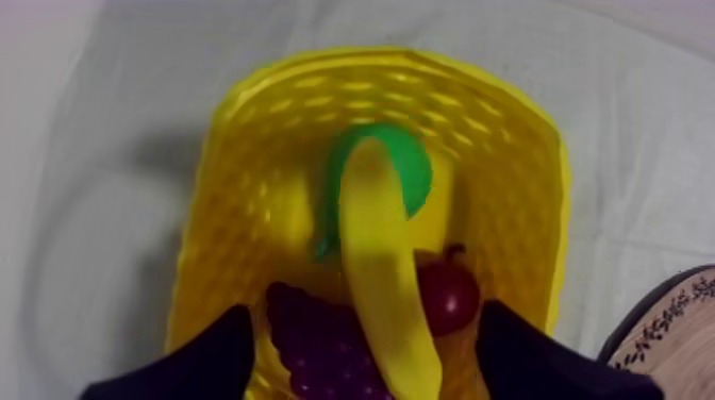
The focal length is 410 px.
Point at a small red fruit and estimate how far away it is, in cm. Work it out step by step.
Location: (449, 299)
Opposite edges: (436, 261), (462, 329)
Apparent size = sqrt((462 - 436)**2 + (329 - 261)**2) = 73 px
True size ~ 4.7 cm
Depth = focal length * true size / apparent size = 410 * 4.7 / 73 = 26.4 cm
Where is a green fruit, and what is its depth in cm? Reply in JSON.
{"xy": [413, 170], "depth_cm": 26.5}
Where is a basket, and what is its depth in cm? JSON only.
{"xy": [517, 203], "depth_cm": 22.9}
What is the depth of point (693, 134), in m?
0.313
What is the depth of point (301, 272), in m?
0.286
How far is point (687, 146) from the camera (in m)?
0.311
